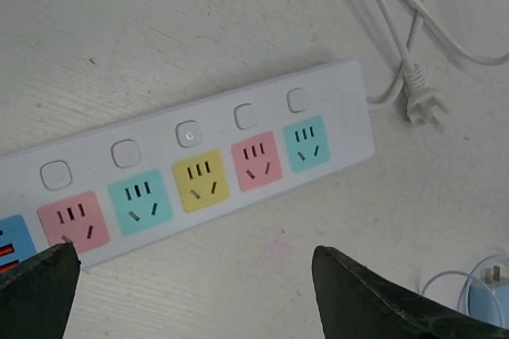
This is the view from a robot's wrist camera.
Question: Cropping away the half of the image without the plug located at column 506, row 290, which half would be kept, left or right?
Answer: right

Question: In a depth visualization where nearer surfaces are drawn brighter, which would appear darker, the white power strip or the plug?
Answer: the plug

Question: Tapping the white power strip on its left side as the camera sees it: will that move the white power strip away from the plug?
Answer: no

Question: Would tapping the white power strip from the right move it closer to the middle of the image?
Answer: no

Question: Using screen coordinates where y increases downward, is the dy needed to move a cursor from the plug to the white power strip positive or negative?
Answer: negative

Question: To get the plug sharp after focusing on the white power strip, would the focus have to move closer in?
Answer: no

